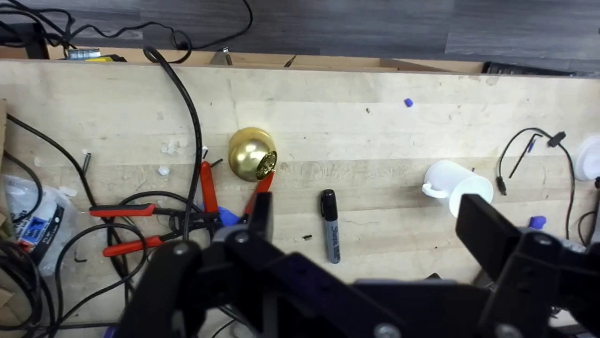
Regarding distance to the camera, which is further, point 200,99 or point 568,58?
point 568,58

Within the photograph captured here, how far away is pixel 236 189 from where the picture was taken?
1.748ft

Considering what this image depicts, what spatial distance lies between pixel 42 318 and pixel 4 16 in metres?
0.501

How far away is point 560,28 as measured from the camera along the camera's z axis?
1.527m

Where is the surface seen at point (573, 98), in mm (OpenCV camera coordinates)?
(460, -121, 584)

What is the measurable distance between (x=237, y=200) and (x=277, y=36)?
956 mm

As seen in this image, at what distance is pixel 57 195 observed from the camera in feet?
1.573

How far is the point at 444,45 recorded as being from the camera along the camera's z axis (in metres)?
1.457

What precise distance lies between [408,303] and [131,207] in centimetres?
48.7

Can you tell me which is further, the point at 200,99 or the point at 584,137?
the point at 584,137

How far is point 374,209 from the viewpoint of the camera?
1.954 ft

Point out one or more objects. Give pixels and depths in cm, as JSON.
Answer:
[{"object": "cup", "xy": [445, 183], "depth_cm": 53.1}]

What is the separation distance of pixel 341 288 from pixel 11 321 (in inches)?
25.26

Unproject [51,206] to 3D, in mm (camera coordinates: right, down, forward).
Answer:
(-348, 51, 478)

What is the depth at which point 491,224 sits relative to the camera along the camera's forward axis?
0.434ft

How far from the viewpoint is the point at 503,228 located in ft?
0.414

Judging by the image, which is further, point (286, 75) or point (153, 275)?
point (286, 75)

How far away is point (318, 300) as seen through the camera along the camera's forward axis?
81 millimetres
